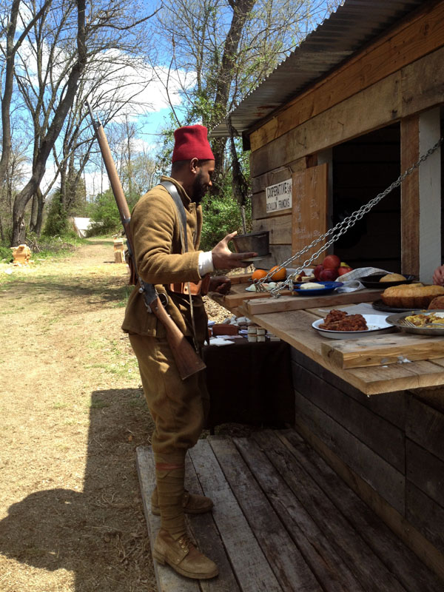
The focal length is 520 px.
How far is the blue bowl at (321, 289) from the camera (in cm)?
300.0
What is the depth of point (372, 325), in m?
2.12
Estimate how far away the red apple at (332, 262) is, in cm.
361.0
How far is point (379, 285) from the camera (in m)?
2.98
